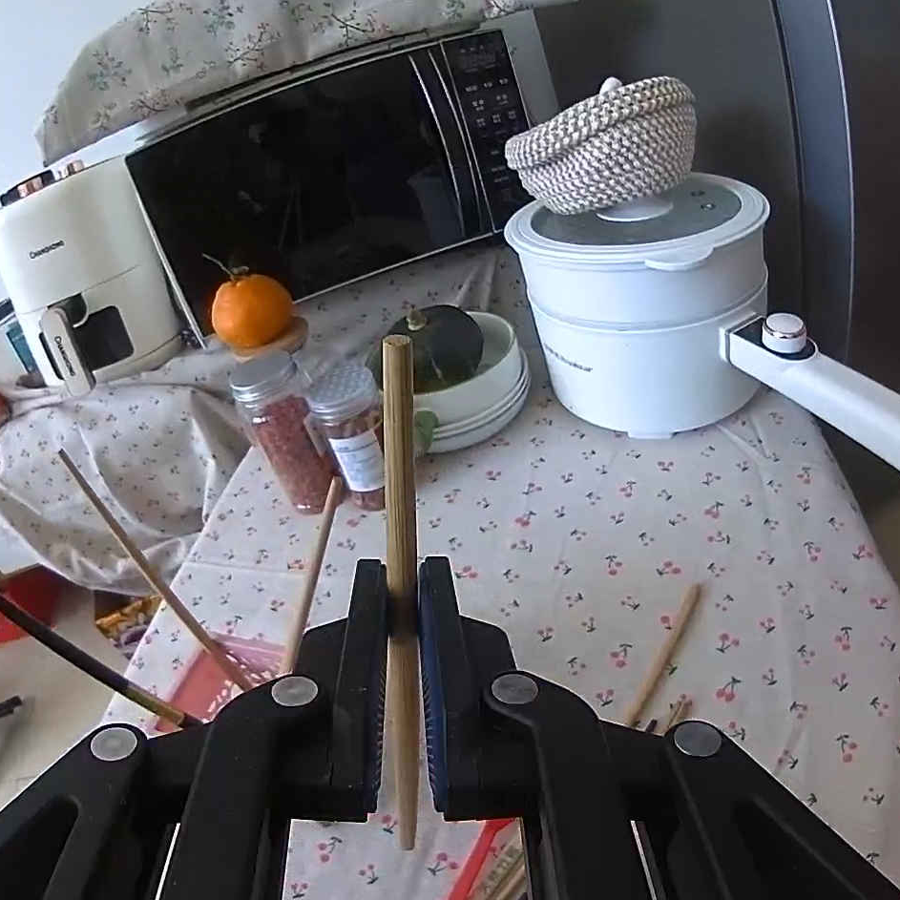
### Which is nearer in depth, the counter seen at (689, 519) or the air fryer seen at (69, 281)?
the counter

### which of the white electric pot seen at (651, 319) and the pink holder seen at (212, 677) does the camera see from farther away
the white electric pot

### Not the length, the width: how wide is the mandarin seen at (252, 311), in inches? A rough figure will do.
~3 in

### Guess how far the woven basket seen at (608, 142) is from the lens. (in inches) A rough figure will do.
~15 in

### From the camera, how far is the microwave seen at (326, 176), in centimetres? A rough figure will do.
~60 cm

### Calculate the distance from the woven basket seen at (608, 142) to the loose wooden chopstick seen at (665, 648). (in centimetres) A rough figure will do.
~35 cm

